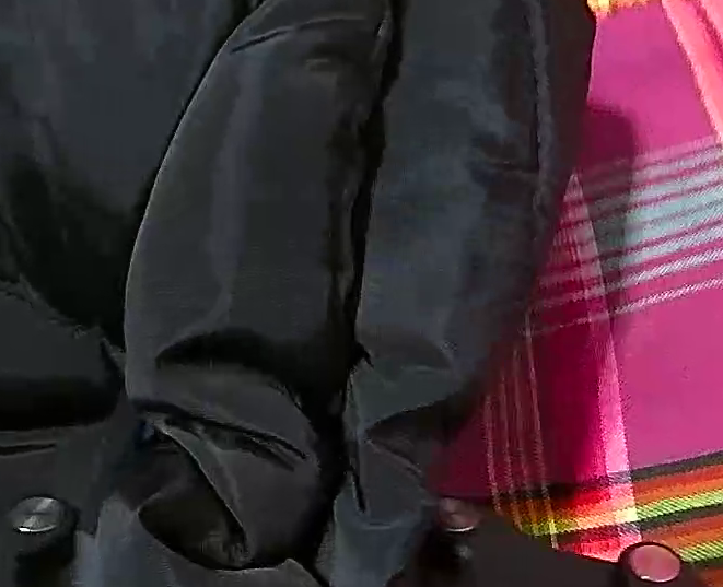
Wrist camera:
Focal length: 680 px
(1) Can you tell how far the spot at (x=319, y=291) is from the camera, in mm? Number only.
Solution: 97
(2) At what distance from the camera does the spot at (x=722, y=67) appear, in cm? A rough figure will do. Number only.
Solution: 13
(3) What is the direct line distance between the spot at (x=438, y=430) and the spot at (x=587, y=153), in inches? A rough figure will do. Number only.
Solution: 3
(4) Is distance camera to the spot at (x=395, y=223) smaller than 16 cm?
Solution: Yep.
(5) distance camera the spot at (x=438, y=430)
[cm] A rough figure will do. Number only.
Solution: 10
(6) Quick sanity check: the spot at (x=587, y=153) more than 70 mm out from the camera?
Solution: Yep.
